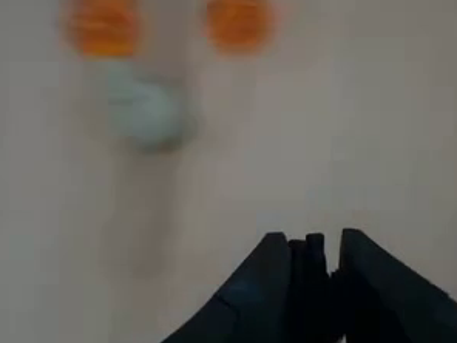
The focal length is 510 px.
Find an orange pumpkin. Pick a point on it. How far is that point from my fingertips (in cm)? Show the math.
Where the fingertips would meet: at (305, 256), depth: about 10.9 cm
Orange pumpkin: at (104, 27), depth: about 17.3 cm
Forward = object depth - fingertip depth = 17.3 - 10.9 = 6.4 cm
Right of the fingertips: about -6.3 cm
Down from the fingertips: about -6.7 cm
Total distance = sqrt(forward^2 + right^2 + down^2) = sqrt(6.4^2 + (-6.3)^2 + (-6.7)^2) = 11.2 cm
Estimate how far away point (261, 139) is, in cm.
16.7
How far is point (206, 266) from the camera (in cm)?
16.3
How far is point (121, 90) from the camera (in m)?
0.17
